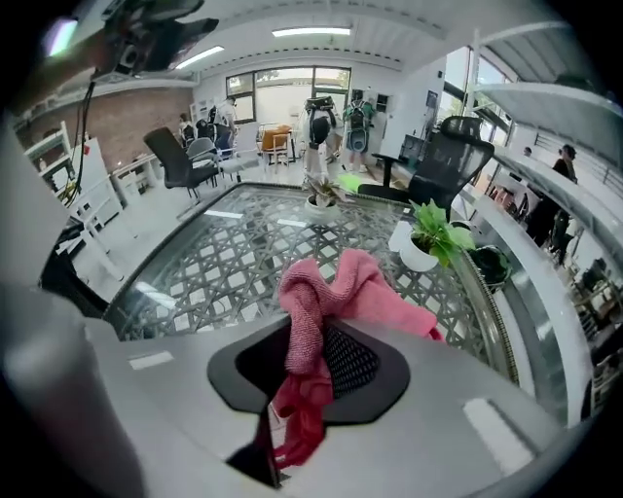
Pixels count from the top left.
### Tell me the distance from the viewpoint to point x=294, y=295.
about 3.8 in

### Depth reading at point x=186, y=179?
about 41.3 in

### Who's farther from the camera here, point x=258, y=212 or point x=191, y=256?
point x=258, y=212

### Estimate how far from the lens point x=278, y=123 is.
about 133.6 in

